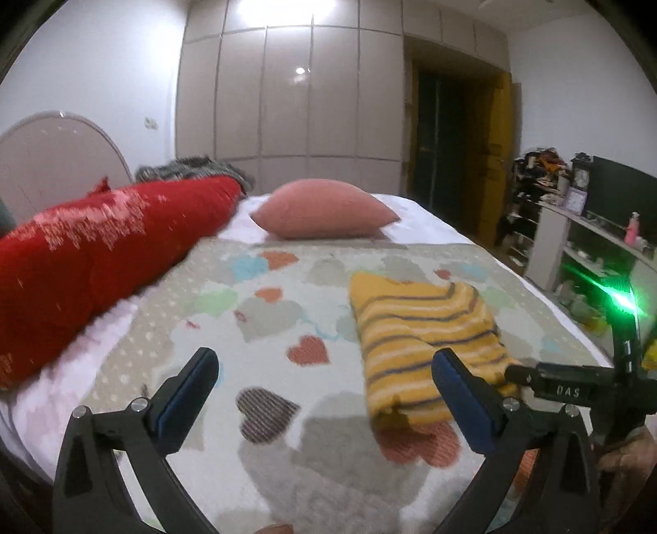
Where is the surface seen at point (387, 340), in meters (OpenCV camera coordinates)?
(0.073, 0.080, 0.285)

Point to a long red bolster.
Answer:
[103,255]

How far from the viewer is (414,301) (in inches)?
14.12

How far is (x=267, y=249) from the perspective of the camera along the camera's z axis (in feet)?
2.062

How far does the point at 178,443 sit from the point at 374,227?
2.150ft

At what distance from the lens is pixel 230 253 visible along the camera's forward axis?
1.986 ft

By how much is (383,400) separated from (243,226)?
2.658 feet

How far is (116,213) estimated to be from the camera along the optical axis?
1.233 feet

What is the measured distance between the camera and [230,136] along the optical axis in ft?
6.021

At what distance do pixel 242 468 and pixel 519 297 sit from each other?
0.587 meters

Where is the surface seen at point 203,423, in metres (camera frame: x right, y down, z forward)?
(-0.134, 0.163, 0.213)

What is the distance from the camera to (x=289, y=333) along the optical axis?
1.216 feet

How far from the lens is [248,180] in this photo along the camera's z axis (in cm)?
134.5

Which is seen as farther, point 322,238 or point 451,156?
point 451,156

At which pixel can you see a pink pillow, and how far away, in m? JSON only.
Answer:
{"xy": [325, 214], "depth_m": 0.637}

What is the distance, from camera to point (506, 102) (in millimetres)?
1837

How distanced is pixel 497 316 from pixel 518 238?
2.344 meters

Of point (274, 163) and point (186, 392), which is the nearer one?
point (186, 392)

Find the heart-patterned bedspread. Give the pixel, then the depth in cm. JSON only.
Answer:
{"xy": [263, 312], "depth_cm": 41.5}
